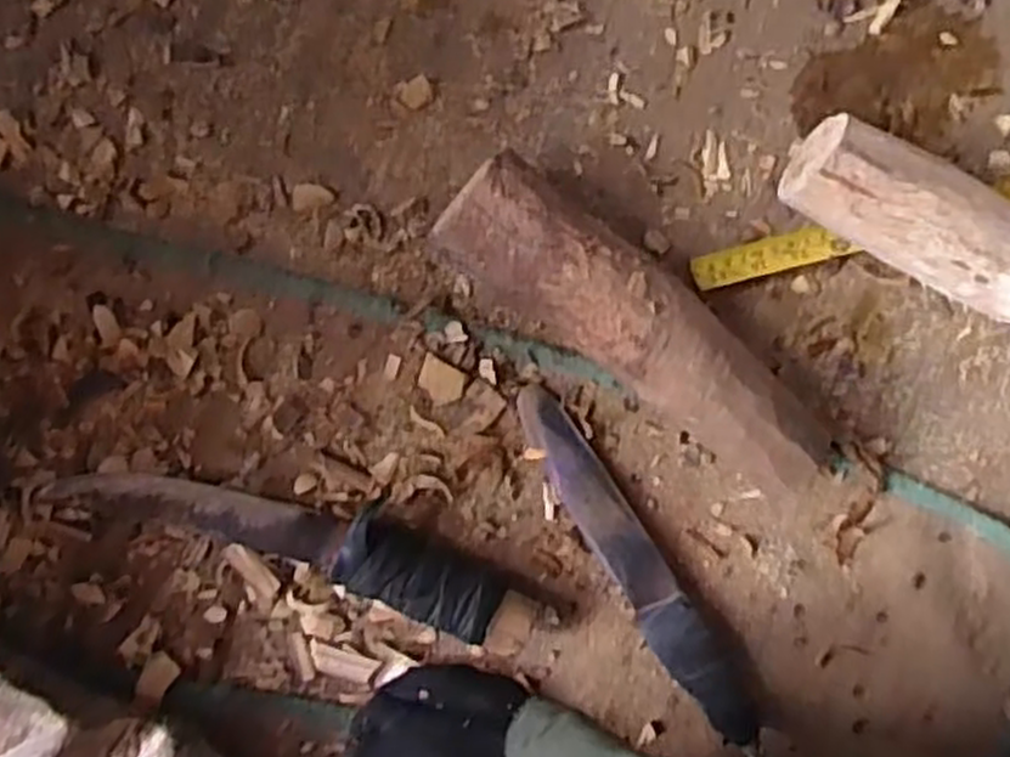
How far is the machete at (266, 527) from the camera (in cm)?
56.7
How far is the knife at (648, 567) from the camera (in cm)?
58.0
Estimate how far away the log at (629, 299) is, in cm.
54.3
